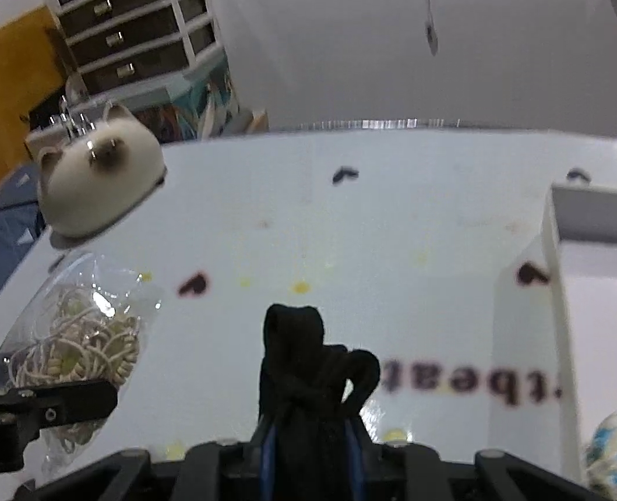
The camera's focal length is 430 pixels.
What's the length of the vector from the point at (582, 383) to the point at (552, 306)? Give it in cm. 6.9cm
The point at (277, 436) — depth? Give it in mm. 112mm
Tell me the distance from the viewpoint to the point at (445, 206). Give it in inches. 15.6in
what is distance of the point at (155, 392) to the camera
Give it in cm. 30.6cm
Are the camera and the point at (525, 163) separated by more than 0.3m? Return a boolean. True
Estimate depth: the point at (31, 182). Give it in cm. 83.4cm
